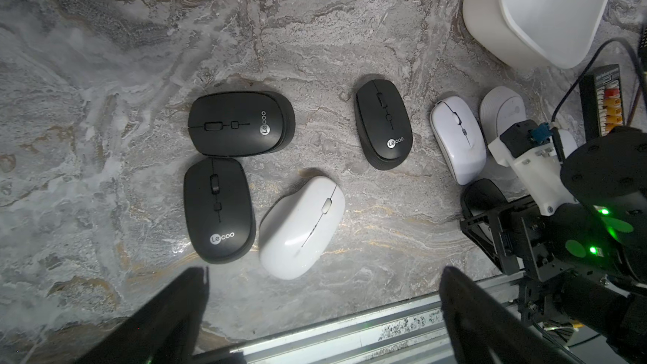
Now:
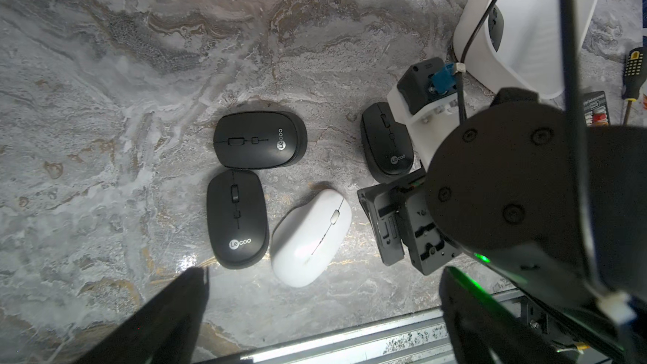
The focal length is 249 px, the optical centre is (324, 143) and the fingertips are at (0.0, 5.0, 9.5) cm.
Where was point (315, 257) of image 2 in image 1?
[306, 249]
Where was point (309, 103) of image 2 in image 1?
[297, 82]
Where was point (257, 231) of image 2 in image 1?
[241, 224]
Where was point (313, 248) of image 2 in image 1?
[303, 239]
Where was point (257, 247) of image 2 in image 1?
[242, 240]
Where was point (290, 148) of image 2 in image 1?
[276, 132]
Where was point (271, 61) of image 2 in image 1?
[252, 34]
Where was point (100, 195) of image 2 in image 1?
[63, 189]
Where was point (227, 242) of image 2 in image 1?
[208, 236]
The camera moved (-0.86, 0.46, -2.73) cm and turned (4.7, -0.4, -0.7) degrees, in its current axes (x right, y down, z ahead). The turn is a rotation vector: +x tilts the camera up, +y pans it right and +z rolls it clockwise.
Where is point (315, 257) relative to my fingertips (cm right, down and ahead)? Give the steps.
Match in image 1: (306, 249)
Lens distortion: small
With the camera's turn undone = (306, 249) rotated by (-4.7, 0.4, 0.7) degrees = (306, 274)
Shift in y = 274 - 257 = 17 px
Pixels from centre = 274 - 143 = 131 px
Depth = (focal length · move down - pixels from centre · move ahead) / shift = (249 · 0.46 - 131 · (-2.73)) / 17 = (114.54 - (-357.63)) / 17 = 472.17 / 17 = 27.8 cm
Right of the camera ≈ -1.0 cm
Down from the camera ≈ 12.0 cm
Offset = (right, down, depth) - fingertips = (-1.0, 12.0, 27.8) - (0.0, 5.0, 9.5) = (-1.0, 7.0, 18.3) cm
Between the fingers? no
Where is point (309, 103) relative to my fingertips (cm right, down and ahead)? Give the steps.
Match in image 1: (297, 82)
Lens distortion: small
With the camera's turn undone = (297, 82) rotated by (-4.7, 0.4, 0.7) degrees = (300, 103)
Shift in x = 300 - 309 = -9 px, too small to triangulate
Estimated depth ≈ 29.9 cm
Right of the camera ≈ -1.8 cm
Down from the camera ≈ -4.4 cm
Offset = (right, down, depth) - fingertips = (-1.8, -4.4, 29.9) - (0.0, 5.0, 9.5) = (-1.8, -9.4, 20.4) cm
Between the fingers? no
